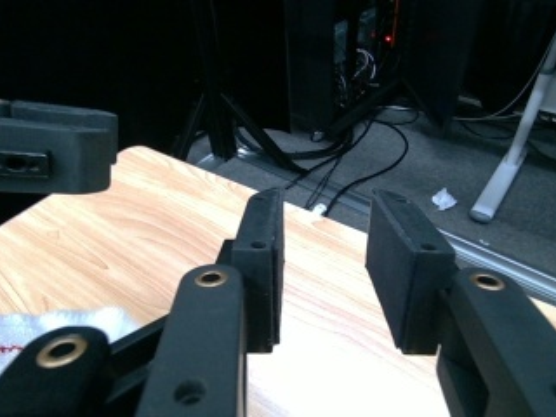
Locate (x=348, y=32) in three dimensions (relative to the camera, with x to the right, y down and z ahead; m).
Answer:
(0.292, -0.731, 1.545)

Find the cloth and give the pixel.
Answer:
(7, 339)

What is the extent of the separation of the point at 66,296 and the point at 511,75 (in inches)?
71.81

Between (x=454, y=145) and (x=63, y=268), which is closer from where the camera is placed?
(x=63, y=268)

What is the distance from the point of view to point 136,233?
0.440m

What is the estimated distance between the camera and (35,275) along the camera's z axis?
40.8 cm

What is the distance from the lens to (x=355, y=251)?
0.384m

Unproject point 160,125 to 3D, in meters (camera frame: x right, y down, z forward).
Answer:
(-0.431, -0.305, 1.415)

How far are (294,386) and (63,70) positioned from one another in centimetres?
111.2

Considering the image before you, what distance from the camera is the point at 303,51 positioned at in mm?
1355

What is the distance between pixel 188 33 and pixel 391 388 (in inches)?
53.16

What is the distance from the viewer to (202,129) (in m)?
1.543

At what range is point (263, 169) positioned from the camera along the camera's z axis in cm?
158.2

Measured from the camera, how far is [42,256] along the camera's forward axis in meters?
0.430

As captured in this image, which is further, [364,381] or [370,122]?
[370,122]

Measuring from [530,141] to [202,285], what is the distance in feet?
6.089

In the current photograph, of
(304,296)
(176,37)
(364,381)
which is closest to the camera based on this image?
(364,381)

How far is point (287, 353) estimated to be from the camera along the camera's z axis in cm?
31.2
